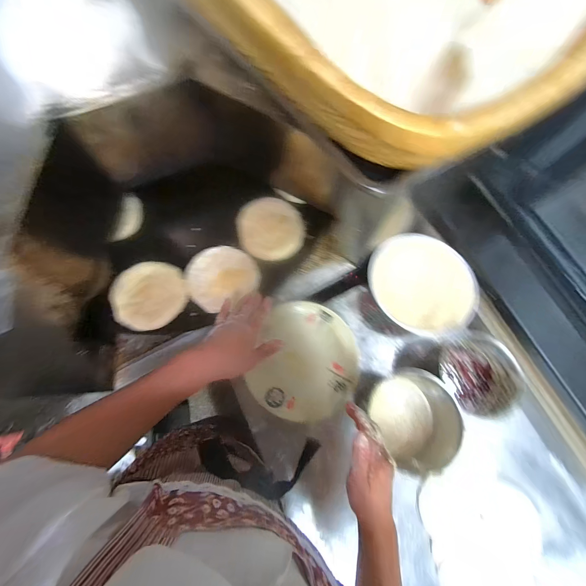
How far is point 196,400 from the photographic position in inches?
53.95

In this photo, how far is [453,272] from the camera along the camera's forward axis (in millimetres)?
630

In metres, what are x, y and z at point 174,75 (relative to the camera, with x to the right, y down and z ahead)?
(-0.193, -0.355, 0.454)

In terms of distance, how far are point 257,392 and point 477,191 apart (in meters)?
0.688

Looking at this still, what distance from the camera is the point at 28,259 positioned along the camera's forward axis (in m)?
0.356

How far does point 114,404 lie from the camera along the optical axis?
0.331 metres

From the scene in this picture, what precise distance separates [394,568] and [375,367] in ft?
1.118

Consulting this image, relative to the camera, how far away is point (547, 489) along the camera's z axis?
591mm

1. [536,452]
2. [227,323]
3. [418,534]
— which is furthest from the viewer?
[536,452]

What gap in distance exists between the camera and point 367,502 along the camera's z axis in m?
0.350

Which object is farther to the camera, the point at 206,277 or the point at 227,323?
the point at 206,277

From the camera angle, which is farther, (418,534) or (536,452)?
(536,452)

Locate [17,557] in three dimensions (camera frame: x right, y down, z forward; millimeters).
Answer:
(-153, 147, 155)

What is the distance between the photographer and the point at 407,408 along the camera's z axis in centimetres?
59.4

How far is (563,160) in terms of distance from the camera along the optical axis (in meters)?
0.542

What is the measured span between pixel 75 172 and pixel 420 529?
0.941 meters

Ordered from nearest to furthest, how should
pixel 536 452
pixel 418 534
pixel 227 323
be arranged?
pixel 227 323 → pixel 418 534 → pixel 536 452

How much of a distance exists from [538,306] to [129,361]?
924 millimetres

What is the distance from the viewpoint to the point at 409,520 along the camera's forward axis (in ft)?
1.810

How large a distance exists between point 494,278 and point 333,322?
387 millimetres

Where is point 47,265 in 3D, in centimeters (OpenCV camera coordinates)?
(-33.9, -3.8, 38.3)

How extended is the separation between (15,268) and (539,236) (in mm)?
952
